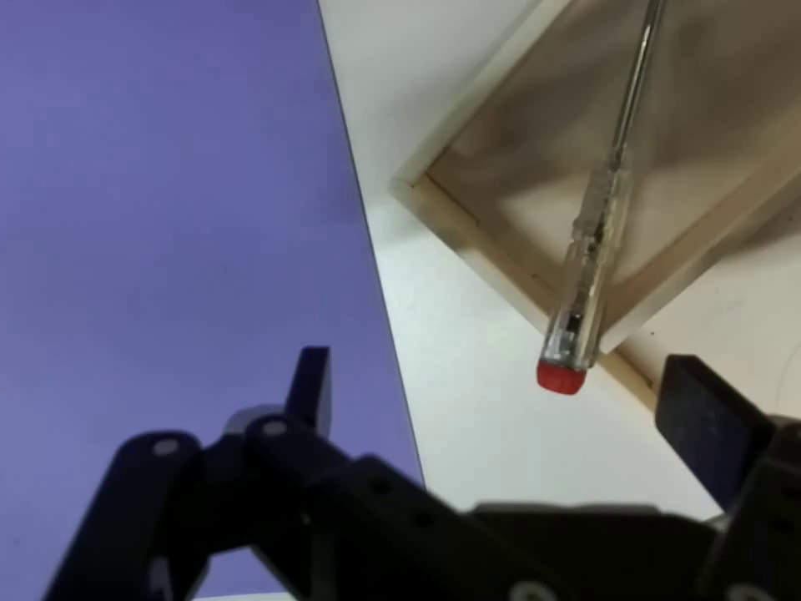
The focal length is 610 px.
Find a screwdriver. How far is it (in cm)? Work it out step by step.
Location: (571, 339)
Endpoints: (585, 189), (629, 200)
Apparent span = sqrt((629 - 585)^2 + (200 - 189)^2) = 45 px
Real span: about 1.5 cm
Depth = focal length * real span / apparent span = 610 * 1.5 / 45 = 20.3 cm
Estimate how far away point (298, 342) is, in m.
0.255
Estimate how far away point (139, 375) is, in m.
0.273
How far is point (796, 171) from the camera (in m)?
0.190
